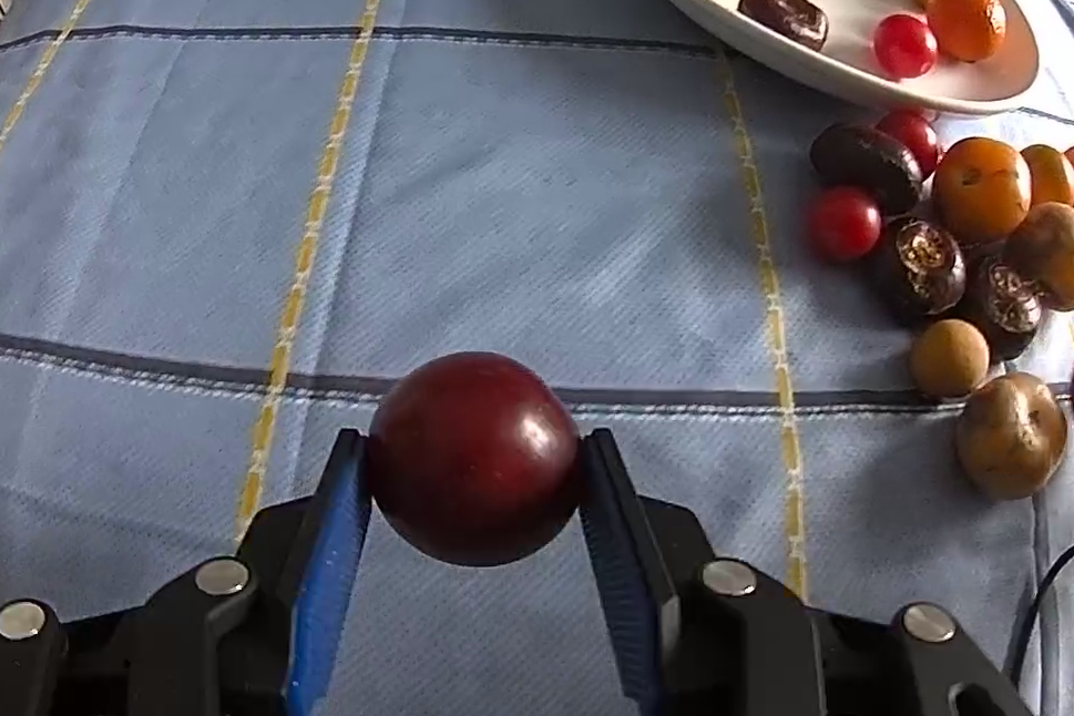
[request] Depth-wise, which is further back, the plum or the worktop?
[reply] worktop
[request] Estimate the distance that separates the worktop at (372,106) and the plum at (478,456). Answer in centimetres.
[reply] 18.5
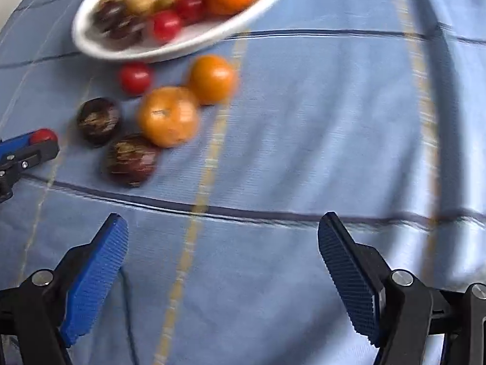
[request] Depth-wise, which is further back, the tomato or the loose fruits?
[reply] tomato
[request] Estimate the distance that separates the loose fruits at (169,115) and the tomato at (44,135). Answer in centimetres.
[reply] 13.0
